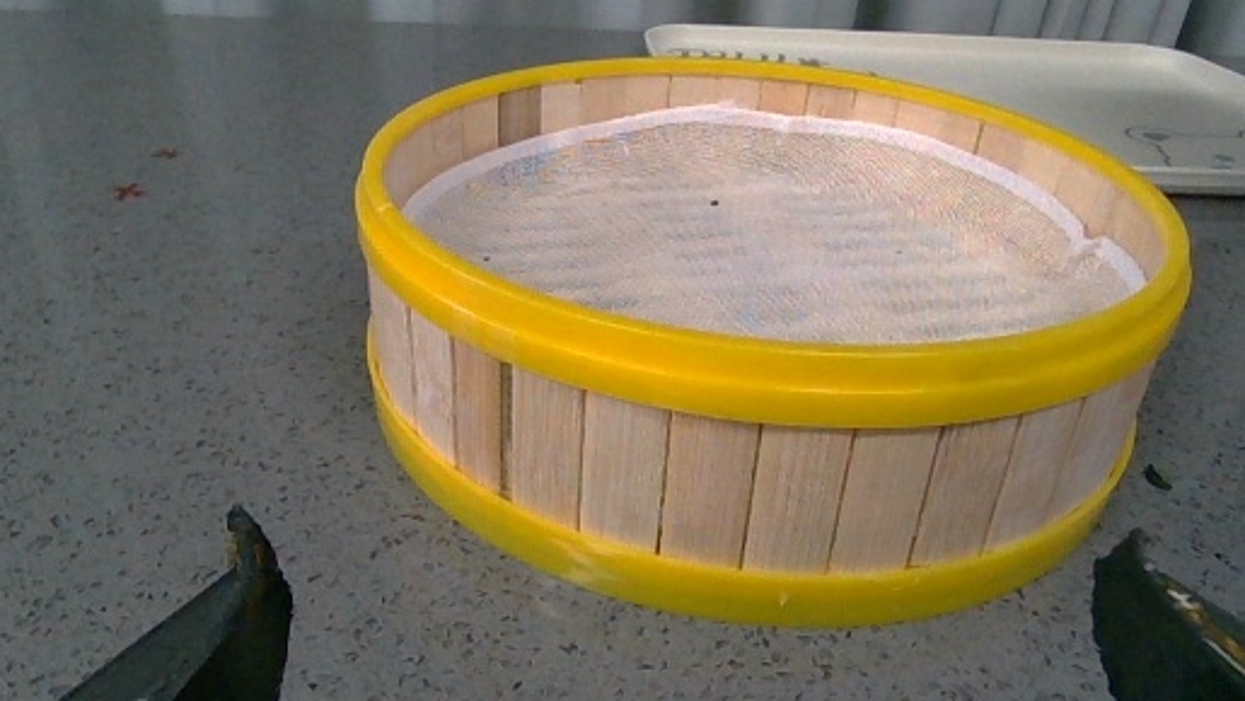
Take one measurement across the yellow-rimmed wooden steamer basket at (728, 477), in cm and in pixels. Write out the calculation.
Physical size ≈ 17.5 cm
Opposite edges: (373, 308), (1145, 378)
Size in pixels = √((1145 - 373)² + (378 - 308)²) = 775 px
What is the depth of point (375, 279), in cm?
23.0
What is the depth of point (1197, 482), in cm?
25.8
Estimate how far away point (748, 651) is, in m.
0.20
